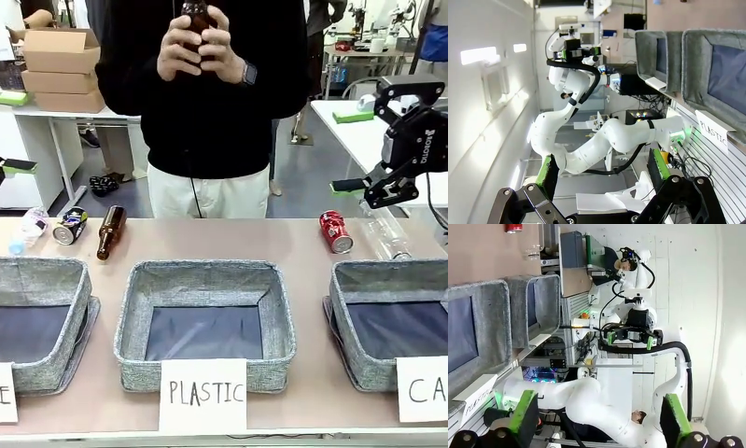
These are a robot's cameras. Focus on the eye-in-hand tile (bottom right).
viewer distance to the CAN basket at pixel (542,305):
0.91 m.
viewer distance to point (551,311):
0.92 m.
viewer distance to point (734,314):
2.92 m.
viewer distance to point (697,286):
3.39 m.
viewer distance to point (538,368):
2.20 m.
